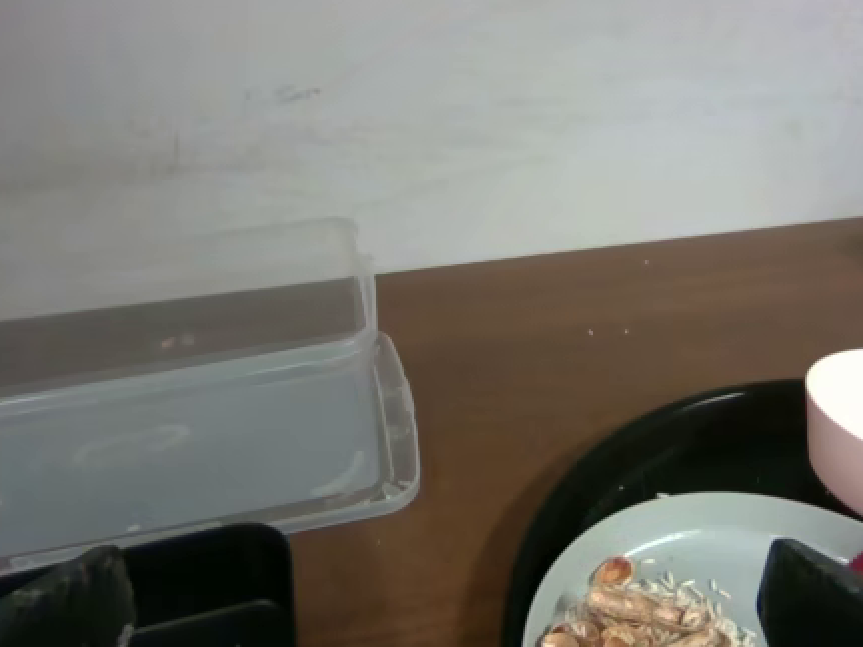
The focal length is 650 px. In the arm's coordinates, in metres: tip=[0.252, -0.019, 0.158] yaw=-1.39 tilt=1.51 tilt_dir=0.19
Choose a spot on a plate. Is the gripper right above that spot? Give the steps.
Plate: pixel (704, 534)
Where the gripper would land: below the image
Offset right in the image ≈ 0.107 m
Offset up in the image ≈ 0.155 m
Image right, in the arm's axes = (cos(yaw), sin(yaw)) = (cos(-1.39), sin(-1.39)) = (0.180, -0.984)
Image up, in the arm's axes = (-sin(yaw), cos(yaw)) = (0.984, 0.180)
Move = offset right · image right + offset up · image up = 0.107 · (0.180, -0.984) + 0.155 · (0.984, 0.180) = (0.172, -0.077) m
Target = tip + move = (0.252, -0.019) + (0.172, -0.077) = (0.424, -0.096) m
Distance to move = √(0.172² + (-0.077)²) = 0.188 m
Lined up (within 0.02 m)? 0.188 ≥ 0.02, so no
